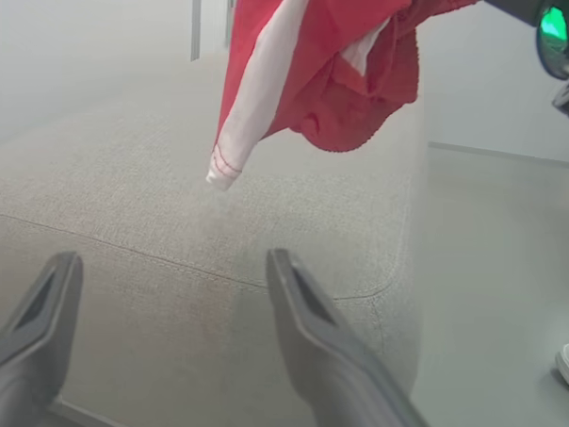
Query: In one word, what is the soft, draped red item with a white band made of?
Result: Fabric
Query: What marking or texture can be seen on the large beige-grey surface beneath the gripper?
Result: It has a fine, speckled texture with a thin seam line running across it.
Query: Is the spot at pixel (165, 250) less than 30in away from where the picture was taken? Answer yes or no.
Result: yes
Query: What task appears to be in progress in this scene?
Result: A robotic gripper appears to be handling or moving a piece of fabric above a padded surface.
Query: Which is nearest the camera out of point (323, 96) and point (456, 334)? Answer in a sentence.
Result: Between point (323, 96) and point (456, 334), the one more in the foreground is point (323, 96).
Query: For this image, is the camera closer to point (284, 13) or not, when compared with point (96, 58)? Answer yes or no.
Result: yes
